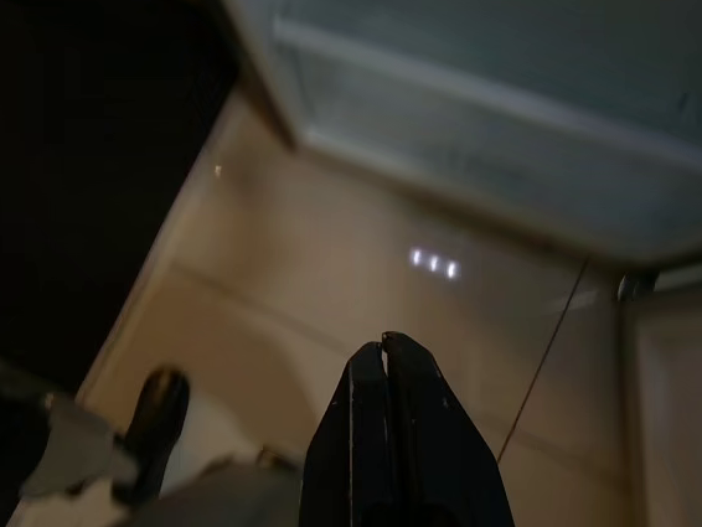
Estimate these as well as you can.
**Question:** what depth is point (x=385, y=454) at
Report lengths in inches. A rough figure will do.
**Answer:** Roughly 3 inches.

**Question:** what depth is point (x=662, y=471) at
Report lengths in inches. A rough figure will do.
**Answer:** Roughly 21 inches.

**Question:** what depth is point (x=218, y=124) at
Report lengths in inches. A rough figure will do.
**Answer:** Roughly 30 inches.

**Question:** what depth is point (x=357, y=148) at
Report lengths in inches. A rough figure will do.
**Answer:** Roughly 25 inches.

**Question:** what depth is point (x=404, y=81) at
Report lengths in inches. A rough figure will do.
**Answer:** Roughly 17 inches.

**Question:** what depth is point (x=617, y=294) at
Report lengths in inches. A rough figure will do.
**Answer:** Roughly 26 inches.

**Question:** Need depth of point (x=190, y=388) from the camera. Report lengths in inches. A rough figure will do.
**Answer:** Point (x=190, y=388) sits about 27 inches away.

**Question:** How far is point (x=190, y=388) away from point (x=617, y=294) (inches)? A rough figure will do.
**Answer:** The distance is about 23 inches.

